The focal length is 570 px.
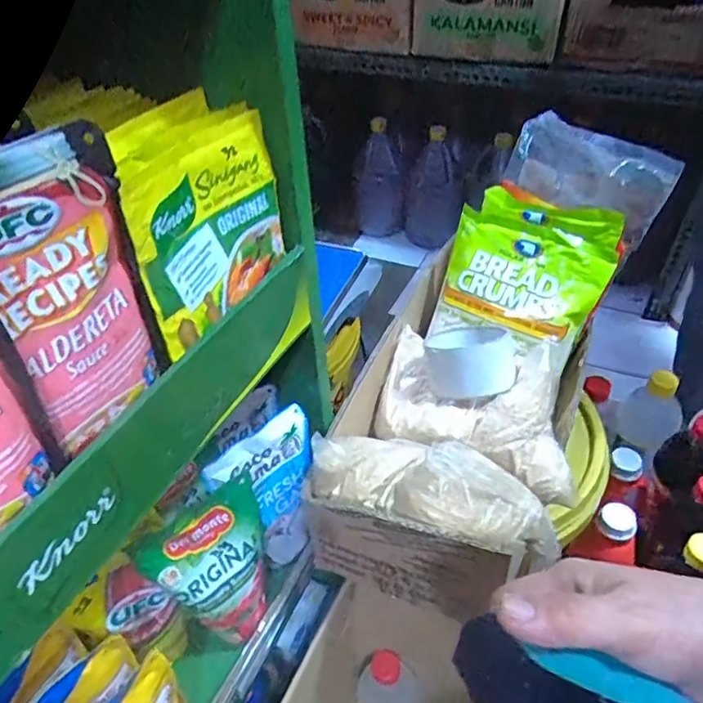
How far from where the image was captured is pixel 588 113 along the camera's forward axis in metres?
1.047

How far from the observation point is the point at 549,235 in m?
0.566

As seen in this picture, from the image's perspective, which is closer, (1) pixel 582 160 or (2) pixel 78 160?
(2) pixel 78 160

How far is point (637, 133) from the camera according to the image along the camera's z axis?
43.17 inches

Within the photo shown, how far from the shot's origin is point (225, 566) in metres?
0.433

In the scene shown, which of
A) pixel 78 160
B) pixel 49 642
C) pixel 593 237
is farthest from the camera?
pixel 593 237

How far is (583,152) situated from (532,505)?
38.3cm

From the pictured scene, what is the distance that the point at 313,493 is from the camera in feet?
1.510

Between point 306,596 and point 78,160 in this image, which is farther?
point 306,596

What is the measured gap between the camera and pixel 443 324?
59.9 cm

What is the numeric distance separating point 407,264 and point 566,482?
1.052 metres

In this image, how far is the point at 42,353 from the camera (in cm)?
24.0

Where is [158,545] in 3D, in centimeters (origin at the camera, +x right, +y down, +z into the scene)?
(-13.6, 13.7, 40.1)

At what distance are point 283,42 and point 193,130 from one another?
0.214 feet

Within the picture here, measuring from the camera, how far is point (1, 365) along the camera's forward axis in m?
0.220

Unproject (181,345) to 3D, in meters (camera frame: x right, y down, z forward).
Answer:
(-0.092, -0.003, 0.308)

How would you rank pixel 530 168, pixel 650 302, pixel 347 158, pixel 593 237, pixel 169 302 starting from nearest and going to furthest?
1. pixel 169 302
2. pixel 593 237
3. pixel 530 168
4. pixel 650 302
5. pixel 347 158

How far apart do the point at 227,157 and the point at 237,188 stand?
0.018 m

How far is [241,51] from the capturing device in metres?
0.308

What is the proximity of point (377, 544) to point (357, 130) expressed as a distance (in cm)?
123.2

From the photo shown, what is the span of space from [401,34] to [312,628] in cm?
100.1

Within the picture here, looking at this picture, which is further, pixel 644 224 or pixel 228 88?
pixel 644 224

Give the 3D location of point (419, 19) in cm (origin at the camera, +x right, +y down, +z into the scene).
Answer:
(12.3, -59.7, 102.1)
